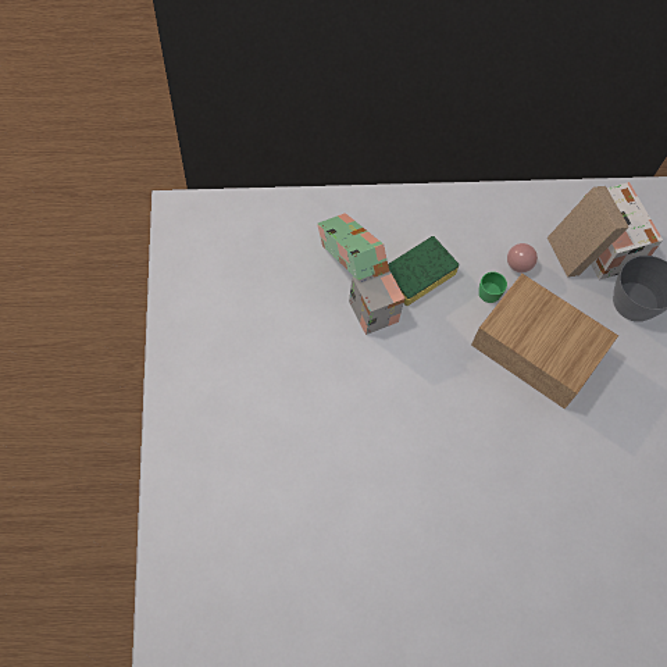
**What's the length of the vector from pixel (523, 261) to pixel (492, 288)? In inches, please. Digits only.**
2.1

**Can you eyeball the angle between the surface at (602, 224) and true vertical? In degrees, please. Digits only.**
18

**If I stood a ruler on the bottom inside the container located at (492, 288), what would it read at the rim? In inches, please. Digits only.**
1.0

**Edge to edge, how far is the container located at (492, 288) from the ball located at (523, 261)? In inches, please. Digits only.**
1.0

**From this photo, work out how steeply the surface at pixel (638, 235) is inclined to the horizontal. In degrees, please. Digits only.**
0

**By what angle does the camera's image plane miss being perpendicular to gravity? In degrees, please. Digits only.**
25

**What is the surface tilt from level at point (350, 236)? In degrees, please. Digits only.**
36

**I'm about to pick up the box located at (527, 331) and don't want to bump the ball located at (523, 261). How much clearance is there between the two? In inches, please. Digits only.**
1.0

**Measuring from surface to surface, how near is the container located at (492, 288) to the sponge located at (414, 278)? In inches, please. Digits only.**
1.3

